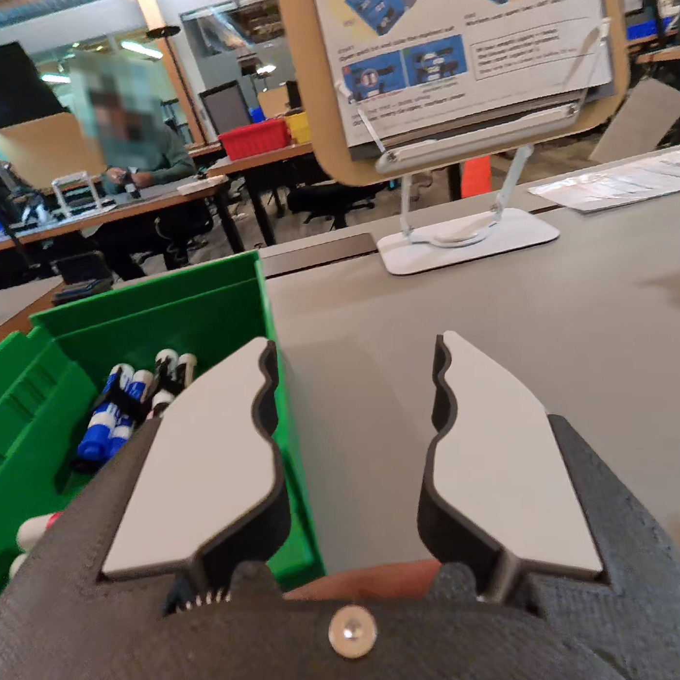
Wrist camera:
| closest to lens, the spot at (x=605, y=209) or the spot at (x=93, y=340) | the spot at (x=93, y=340) |
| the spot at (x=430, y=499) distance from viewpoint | 7.0 cm |
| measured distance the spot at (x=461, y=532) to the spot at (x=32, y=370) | 37.7 cm |
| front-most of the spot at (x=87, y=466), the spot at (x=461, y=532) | the spot at (x=461, y=532) |
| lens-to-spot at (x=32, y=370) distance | 32.9 cm |
